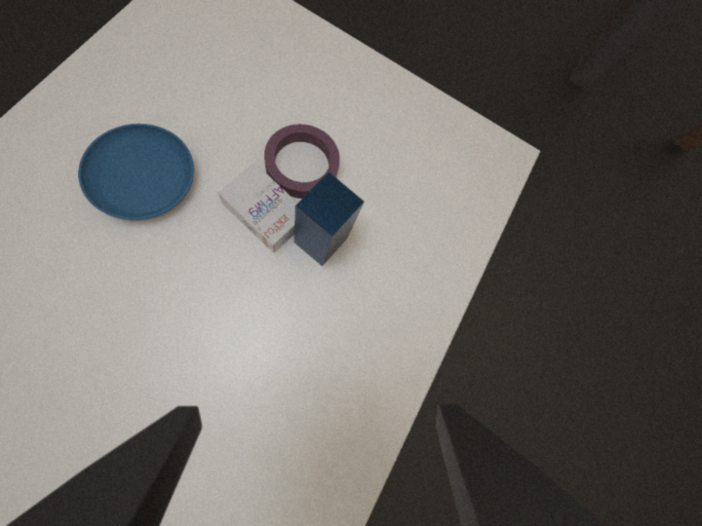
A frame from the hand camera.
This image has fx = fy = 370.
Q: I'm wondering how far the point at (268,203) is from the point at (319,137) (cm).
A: 12.5
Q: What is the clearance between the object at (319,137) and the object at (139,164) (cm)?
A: 9.0
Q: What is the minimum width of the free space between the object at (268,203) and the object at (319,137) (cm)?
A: 0.6
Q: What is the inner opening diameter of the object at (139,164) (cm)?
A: 12.8
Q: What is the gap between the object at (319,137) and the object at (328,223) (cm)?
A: 2.8
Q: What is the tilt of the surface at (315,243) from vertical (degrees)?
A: 0
